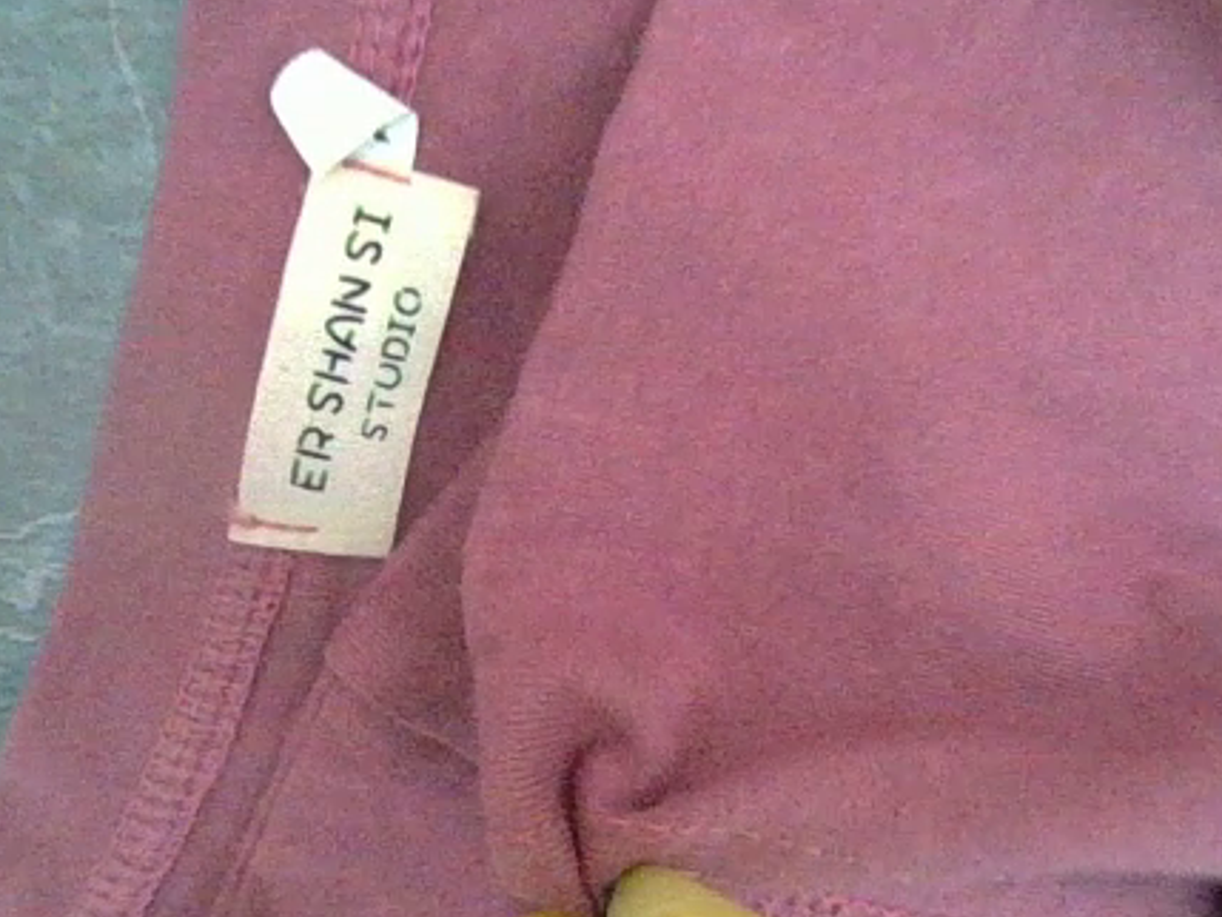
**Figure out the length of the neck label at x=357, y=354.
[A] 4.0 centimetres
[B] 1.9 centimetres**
A

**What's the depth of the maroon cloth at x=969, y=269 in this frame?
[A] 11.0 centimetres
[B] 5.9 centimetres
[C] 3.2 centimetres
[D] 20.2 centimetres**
A

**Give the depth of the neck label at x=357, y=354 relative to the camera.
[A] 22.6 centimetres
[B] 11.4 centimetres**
B

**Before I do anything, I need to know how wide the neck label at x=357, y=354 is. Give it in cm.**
1.6 centimetres

